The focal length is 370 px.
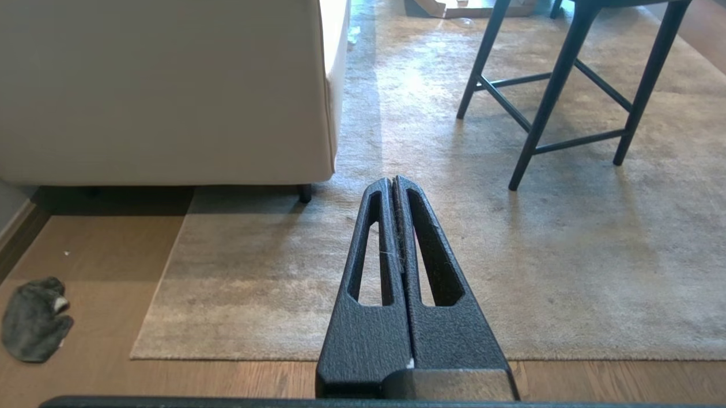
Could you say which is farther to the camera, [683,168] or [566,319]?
[683,168]

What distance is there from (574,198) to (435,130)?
0.481 m

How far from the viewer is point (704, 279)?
3.013 ft

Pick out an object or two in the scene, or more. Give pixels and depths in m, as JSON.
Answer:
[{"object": "cloth", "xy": [34, 320], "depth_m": 0.816}, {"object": "floor", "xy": [97, 249], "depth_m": 0.987}]

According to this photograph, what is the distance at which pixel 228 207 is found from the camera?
1.066 meters

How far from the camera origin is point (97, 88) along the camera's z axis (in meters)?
0.725

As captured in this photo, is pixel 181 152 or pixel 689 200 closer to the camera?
pixel 181 152

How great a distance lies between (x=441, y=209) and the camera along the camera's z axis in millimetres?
1051

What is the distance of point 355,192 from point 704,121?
4.211 ft

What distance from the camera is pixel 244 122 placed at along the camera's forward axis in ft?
2.582

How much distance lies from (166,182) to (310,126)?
0.418 m

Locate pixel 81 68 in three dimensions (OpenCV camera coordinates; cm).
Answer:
(-52.9, -25.5, 69.3)

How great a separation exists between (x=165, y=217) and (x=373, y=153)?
2.133 feet

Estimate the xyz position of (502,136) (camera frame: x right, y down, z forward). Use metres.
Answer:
(0.475, -0.231, 1.259)

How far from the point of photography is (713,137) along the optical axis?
4.121 ft

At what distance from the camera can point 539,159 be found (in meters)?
1.182

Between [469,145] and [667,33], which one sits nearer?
[667,33]

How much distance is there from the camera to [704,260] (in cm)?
95.1
